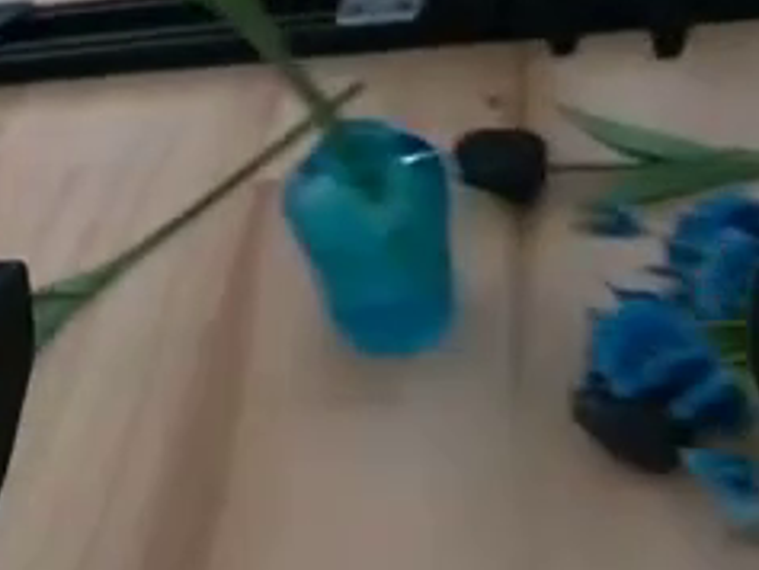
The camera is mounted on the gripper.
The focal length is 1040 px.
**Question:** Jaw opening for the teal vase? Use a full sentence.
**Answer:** A gripper closing on the teal vase needs an opening of about 62 millimetres.

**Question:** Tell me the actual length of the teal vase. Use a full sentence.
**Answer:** At full length, the teal vase measures close to 101 millimetres.

